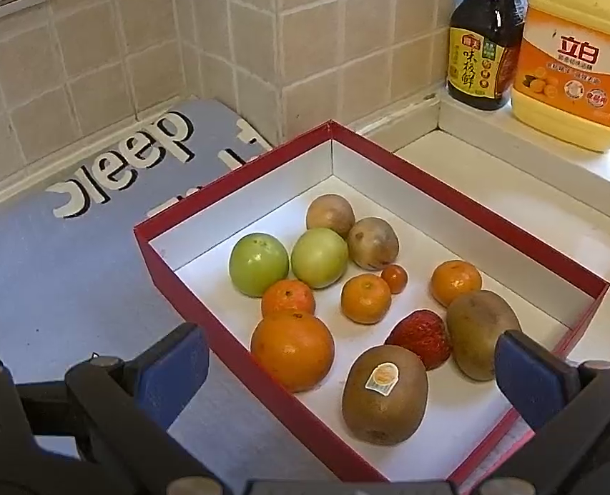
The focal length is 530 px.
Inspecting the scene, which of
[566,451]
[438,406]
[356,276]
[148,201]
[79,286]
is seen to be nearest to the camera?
[566,451]

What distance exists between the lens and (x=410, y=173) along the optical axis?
1.522 feet

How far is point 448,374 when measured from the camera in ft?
1.281

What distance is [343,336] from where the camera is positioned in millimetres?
421

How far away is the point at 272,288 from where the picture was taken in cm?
42.4

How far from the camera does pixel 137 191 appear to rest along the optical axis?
0.555 meters

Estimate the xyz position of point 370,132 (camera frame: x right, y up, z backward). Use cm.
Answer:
(7.3, 12.9, -59.1)

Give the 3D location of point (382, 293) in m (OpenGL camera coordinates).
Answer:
(0.061, -0.036, -0.419)

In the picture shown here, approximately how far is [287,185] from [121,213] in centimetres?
17.8

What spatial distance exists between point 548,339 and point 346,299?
0.559ft

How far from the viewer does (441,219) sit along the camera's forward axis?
463 mm

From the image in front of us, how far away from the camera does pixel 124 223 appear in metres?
0.531

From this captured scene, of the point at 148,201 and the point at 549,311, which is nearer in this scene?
the point at 549,311

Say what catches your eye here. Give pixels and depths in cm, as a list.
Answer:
- red box [237, 348]: 36.4 cm

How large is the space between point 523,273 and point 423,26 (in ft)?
1.038

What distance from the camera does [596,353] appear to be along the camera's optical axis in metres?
0.416

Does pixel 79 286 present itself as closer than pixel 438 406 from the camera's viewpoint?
No

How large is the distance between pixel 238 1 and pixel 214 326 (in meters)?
0.303
